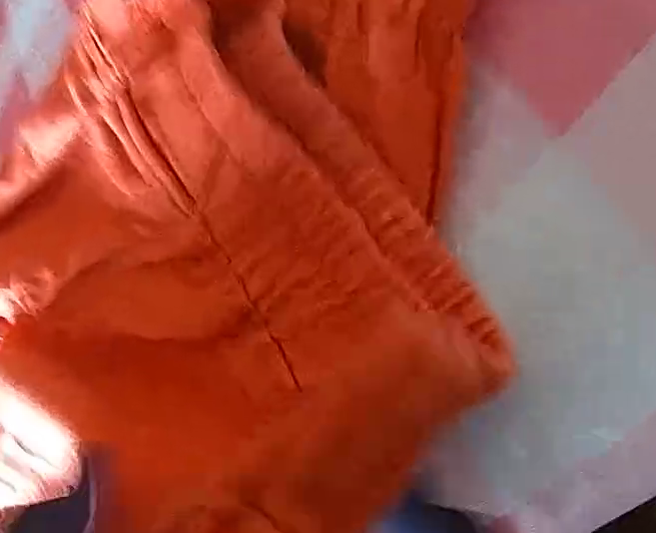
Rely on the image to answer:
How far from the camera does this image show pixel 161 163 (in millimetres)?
137

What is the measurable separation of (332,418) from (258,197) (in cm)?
4.9

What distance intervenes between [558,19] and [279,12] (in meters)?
0.07

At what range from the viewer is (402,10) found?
0.13 m

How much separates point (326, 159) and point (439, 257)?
3.1 cm

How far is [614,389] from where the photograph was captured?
113 millimetres

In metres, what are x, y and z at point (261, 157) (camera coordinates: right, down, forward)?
(-0.014, -0.023, 0.129)

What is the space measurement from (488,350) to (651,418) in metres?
0.04

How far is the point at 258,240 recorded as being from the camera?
0.13 metres

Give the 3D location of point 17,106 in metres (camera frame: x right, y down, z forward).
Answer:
(-0.182, -0.099, 0.329)

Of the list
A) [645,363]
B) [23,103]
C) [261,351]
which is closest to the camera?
[645,363]

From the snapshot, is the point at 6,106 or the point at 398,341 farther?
the point at 6,106

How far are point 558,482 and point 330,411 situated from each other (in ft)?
0.17

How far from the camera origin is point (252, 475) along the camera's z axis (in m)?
0.11

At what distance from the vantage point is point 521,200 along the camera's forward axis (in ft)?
0.42

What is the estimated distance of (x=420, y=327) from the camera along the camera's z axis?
114 mm

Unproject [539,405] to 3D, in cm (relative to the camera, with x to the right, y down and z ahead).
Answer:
(4.5, 2.8, 12.3)

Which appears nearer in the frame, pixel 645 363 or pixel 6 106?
pixel 645 363

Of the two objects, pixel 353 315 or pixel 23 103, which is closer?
pixel 353 315

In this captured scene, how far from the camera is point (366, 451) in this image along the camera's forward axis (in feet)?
0.36

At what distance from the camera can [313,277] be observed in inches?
4.98

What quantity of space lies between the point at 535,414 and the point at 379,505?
0.127 ft

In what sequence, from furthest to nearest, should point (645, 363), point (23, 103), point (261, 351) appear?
point (23, 103) → point (261, 351) → point (645, 363)
